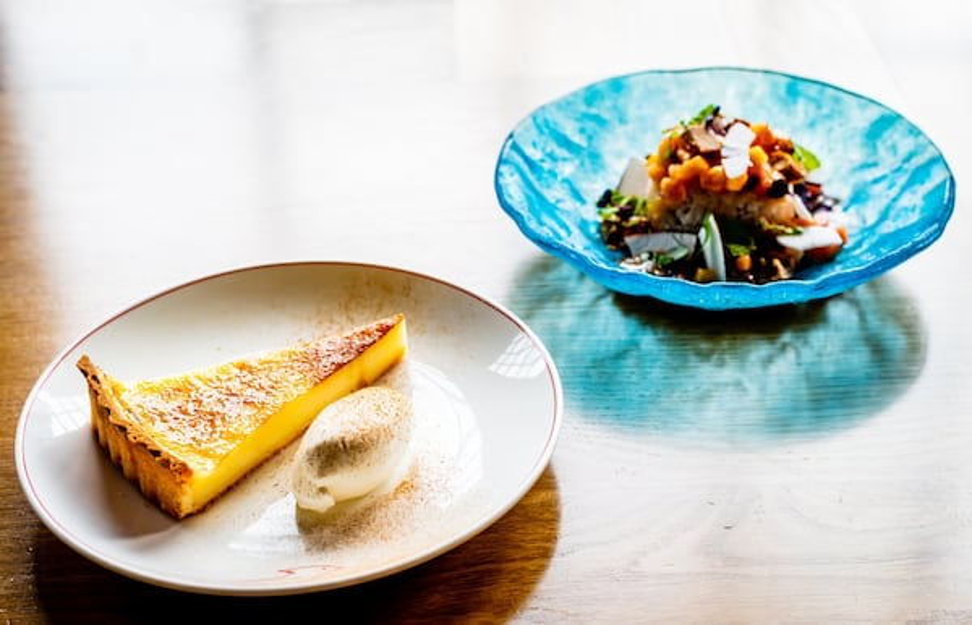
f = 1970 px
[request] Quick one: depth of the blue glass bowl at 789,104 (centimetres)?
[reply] 106.0 centimetres, roughly.
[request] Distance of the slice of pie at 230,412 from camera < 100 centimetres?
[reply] yep
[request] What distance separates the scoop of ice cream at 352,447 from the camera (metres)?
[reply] I'd estimate 0.777 metres.
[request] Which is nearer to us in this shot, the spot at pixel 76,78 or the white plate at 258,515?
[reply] The white plate at 258,515 sits closer.
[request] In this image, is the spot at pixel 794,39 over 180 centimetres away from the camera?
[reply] nope
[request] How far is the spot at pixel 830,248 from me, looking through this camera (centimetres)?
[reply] Roughly 94.6 centimetres.
